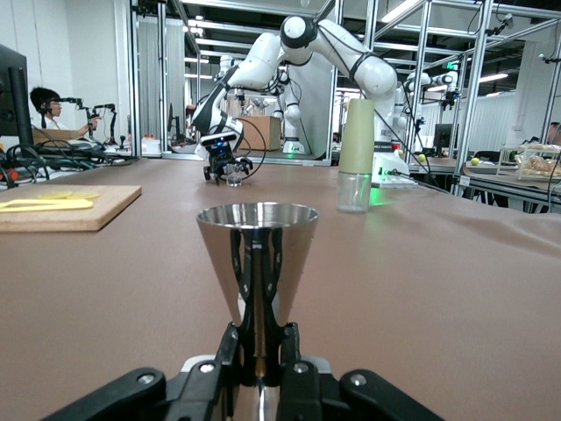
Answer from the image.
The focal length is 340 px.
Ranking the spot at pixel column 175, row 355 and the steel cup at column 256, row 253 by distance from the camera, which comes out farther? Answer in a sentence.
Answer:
I think the spot at pixel column 175, row 355.
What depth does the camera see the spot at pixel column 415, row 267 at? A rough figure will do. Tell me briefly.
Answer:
Roughly 42 centimetres.
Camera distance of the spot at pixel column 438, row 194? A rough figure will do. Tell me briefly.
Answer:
Estimated at 105 centimetres.
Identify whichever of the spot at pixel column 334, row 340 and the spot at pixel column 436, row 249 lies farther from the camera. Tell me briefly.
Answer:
Looks like the spot at pixel column 436, row 249.
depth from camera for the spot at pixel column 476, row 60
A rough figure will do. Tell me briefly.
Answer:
Estimated at 177 centimetres.
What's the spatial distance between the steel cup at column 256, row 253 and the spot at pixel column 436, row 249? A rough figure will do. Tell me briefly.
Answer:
45 centimetres or so.
